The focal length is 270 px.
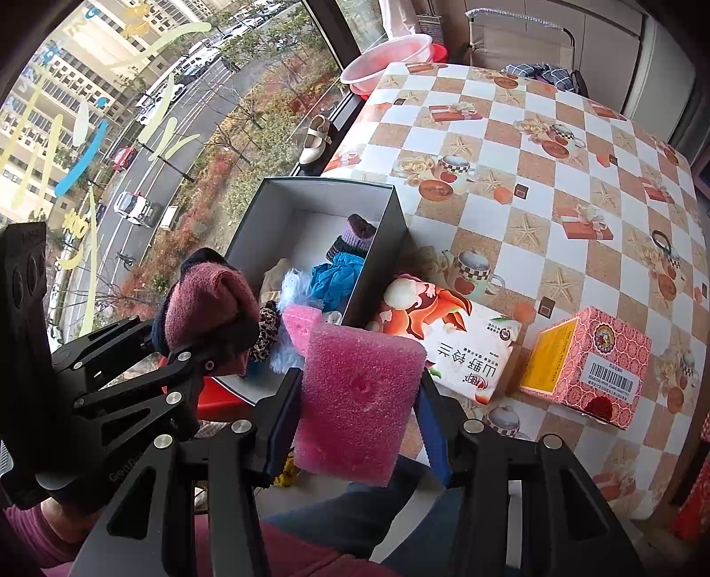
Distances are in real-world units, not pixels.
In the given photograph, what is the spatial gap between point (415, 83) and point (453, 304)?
0.513 m

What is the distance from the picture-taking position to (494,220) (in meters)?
0.338

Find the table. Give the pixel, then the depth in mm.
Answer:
(555, 187), 313 mm

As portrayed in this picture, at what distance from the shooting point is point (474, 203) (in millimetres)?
352

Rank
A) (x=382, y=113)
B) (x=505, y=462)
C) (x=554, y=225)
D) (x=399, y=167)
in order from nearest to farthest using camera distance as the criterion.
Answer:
(x=505, y=462) → (x=554, y=225) → (x=399, y=167) → (x=382, y=113)

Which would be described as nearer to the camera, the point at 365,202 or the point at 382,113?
the point at 365,202

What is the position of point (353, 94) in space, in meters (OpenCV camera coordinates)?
(-0.020, -0.999, 1.033)

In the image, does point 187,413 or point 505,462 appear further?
point 187,413

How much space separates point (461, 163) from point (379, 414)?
0.411m

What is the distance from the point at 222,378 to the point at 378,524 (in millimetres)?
349

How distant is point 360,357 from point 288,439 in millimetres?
40

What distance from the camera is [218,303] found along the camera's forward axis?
0.119 metres

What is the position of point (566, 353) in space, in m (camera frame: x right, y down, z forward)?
(0.167, 0.040, 0.171)

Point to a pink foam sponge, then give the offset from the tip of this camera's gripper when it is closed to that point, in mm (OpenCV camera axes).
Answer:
(360, 400), offset (0, 1, -27)

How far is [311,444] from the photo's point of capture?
0.105 metres

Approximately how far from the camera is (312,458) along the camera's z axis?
105mm

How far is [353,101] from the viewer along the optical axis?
102.1 cm

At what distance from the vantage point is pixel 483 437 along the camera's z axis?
6.7 centimetres

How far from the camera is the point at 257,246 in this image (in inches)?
15.49
